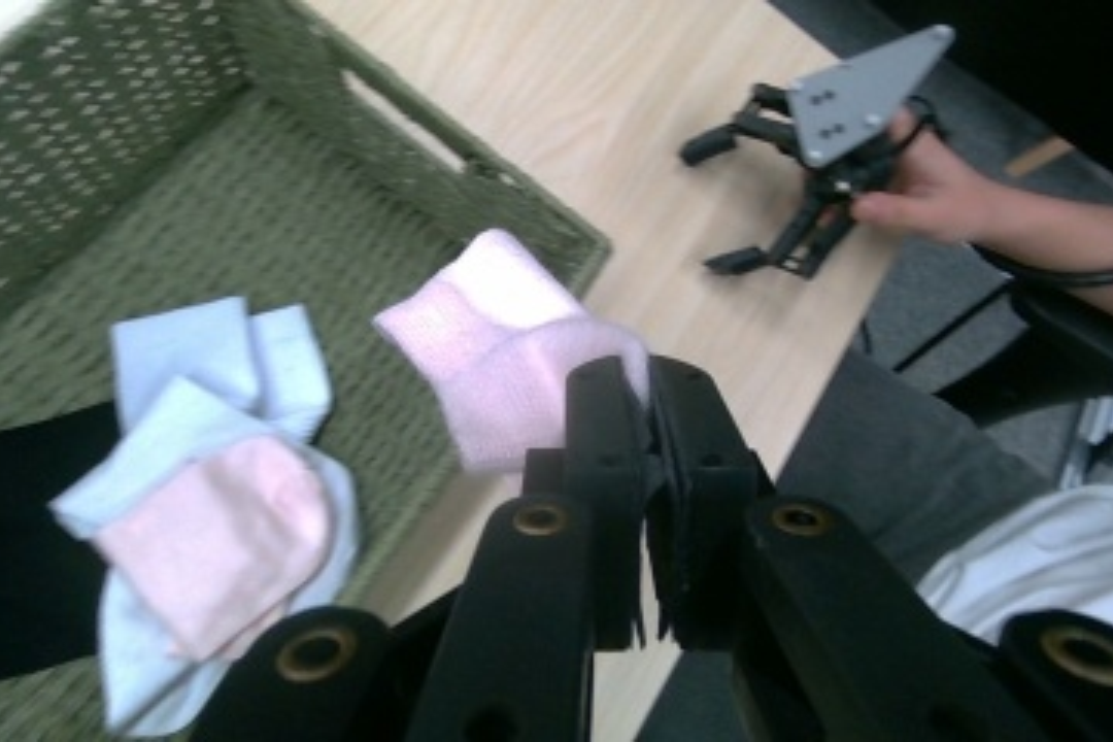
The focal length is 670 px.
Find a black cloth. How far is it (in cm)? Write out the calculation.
Location: (7, 576)
Edge pixels: (17, 428), (17, 672)
Span in pixels = 672 - 428 = 244 px
True span ≈ 11.8 cm
Depth = focal length * true span / span in pixels = 670 * 11.8 / 244 = 32.4 cm
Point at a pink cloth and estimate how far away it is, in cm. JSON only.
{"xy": [214, 548], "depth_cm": 32.0}
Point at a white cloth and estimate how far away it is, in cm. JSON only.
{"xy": [1095, 551], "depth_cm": 47.9}
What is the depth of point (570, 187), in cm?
46.3
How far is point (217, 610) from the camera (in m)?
0.312
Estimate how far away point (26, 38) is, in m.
0.283
